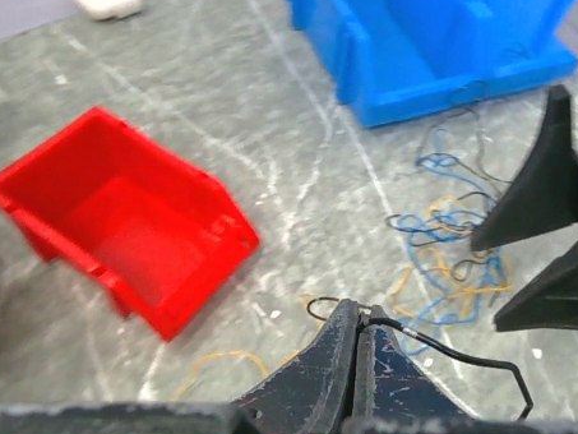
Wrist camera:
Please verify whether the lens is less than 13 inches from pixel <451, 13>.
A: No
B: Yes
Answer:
A: No
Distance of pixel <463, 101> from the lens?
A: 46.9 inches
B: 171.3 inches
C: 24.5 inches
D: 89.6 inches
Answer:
C: 24.5 inches
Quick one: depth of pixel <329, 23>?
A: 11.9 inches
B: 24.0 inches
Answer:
B: 24.0 inches
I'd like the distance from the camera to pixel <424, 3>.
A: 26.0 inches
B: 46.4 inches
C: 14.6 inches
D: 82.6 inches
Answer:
A: 26.0 inches
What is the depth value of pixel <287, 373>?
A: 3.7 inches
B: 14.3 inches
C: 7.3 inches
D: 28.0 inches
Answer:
A: 3.7 inches
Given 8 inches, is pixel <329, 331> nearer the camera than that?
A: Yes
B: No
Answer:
A: Yes
